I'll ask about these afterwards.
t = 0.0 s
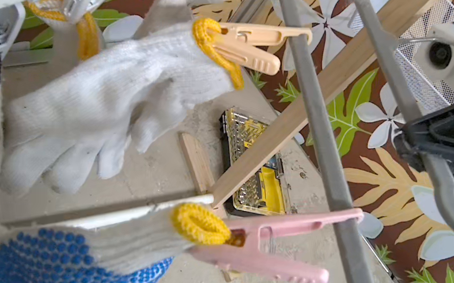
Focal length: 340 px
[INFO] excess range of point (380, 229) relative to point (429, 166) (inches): 22.6
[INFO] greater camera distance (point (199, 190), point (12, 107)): point (199, 190)
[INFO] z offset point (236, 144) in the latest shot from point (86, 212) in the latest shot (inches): 6.0
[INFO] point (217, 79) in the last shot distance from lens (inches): 9.6
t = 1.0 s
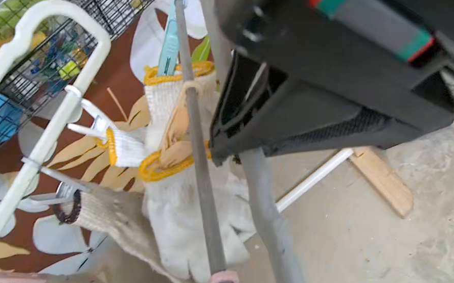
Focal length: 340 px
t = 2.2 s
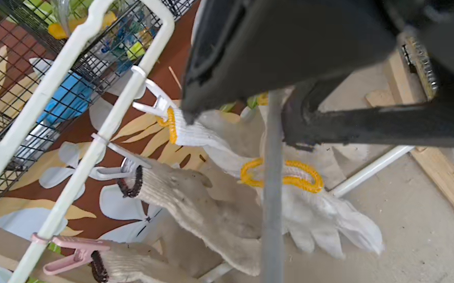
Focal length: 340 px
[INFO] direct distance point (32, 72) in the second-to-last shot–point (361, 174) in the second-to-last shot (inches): 15.8
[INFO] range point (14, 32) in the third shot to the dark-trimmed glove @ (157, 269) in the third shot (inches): 12.2
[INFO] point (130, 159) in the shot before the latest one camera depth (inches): 14.5
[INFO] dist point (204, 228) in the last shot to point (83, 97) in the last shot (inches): 7.2
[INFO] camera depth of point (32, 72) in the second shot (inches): 14.4
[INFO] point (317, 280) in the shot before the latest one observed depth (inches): 16.4
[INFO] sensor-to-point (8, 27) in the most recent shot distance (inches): 17.3
